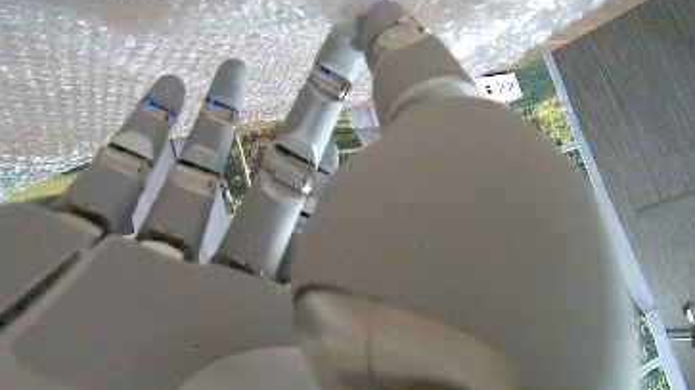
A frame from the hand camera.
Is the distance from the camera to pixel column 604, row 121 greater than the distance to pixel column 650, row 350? Yes.
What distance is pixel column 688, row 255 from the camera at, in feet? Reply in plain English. Measured from the camera, pixel column 688, row 255 is 5.7 feet away.
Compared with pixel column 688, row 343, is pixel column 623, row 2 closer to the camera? Yes.
